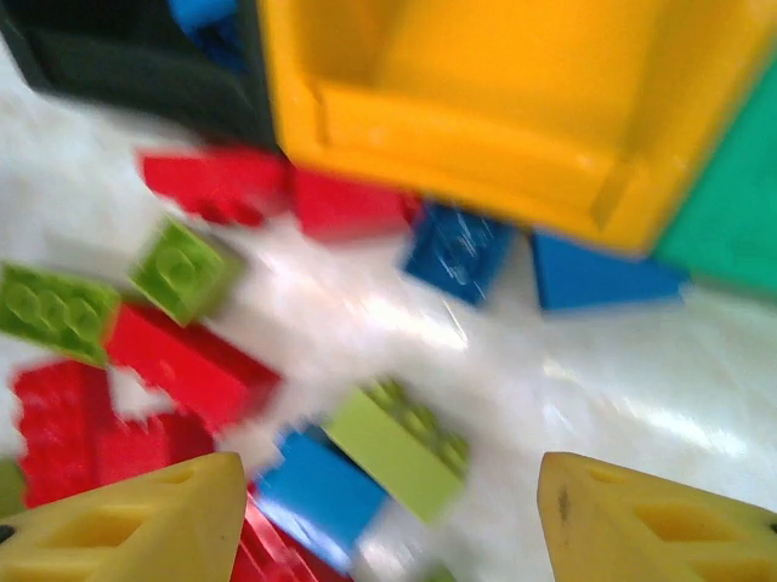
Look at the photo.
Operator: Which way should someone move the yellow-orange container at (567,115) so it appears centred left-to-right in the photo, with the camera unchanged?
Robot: left
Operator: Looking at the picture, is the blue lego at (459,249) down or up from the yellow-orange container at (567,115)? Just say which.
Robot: down
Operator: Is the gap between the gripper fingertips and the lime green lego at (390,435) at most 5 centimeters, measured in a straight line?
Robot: no
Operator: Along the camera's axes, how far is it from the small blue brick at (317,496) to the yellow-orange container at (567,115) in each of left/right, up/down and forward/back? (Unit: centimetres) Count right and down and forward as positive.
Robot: 8.9, -13.3, 1.4
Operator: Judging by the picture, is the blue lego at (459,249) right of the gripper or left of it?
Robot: right
